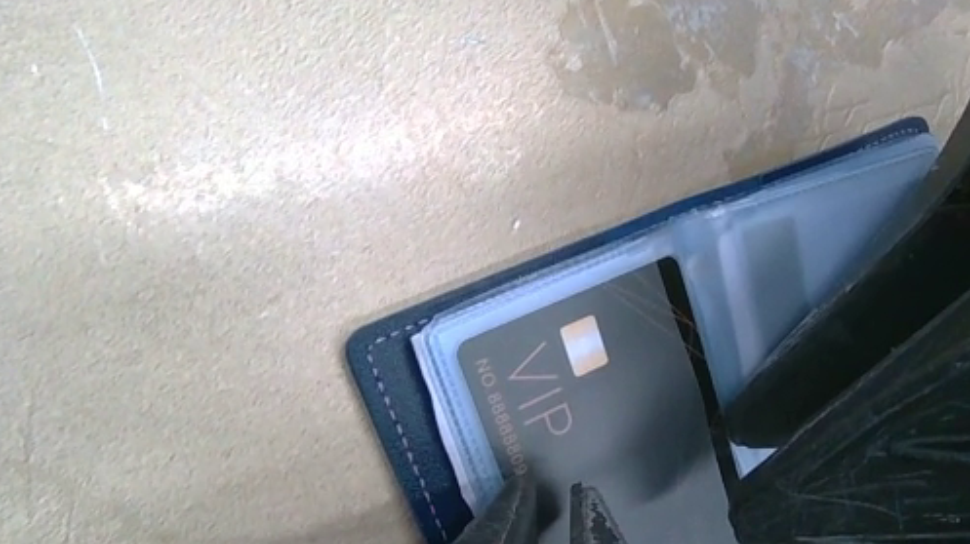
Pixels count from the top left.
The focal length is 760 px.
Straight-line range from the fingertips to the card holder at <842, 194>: 10.3 centimeters.
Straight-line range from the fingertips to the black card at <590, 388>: 2.6 centimeters.
